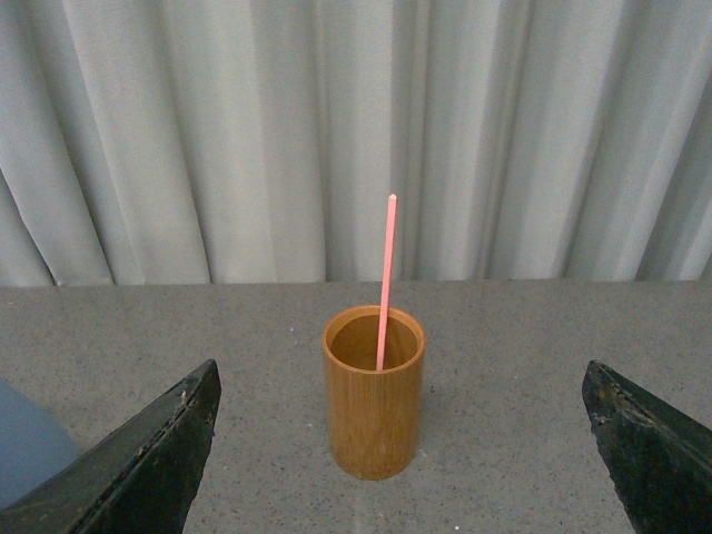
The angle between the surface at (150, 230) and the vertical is 6°.
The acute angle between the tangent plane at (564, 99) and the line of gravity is 2°.
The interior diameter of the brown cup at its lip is 2.8 inches.
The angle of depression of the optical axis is 30°.
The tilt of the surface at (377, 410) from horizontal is 89°.
